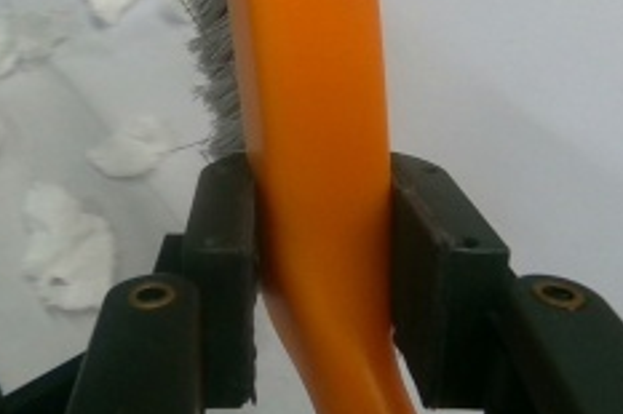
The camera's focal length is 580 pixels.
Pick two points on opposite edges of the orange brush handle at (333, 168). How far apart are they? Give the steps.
Actual span ≈ 2.0 cm
Edges: (259, 178), (388, 161)
Span in the image = √((388 − 259)² + (178 − 161)²) = 130 px
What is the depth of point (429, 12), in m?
0.32
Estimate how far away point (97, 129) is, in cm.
28.8
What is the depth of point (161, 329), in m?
0.06
